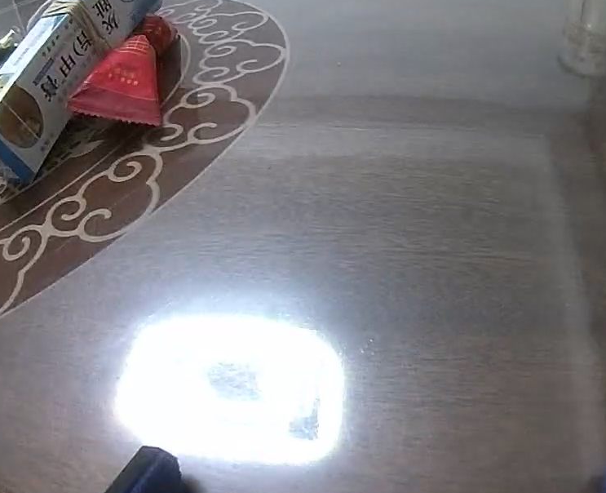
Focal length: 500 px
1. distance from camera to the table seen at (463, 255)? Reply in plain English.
Depth: 14.5 cm.
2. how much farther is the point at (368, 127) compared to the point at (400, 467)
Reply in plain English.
Just about 8.8 cm.
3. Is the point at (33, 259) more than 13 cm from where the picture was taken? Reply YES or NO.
YES
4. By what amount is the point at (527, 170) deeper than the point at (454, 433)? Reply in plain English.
Just about 5.9 cm.
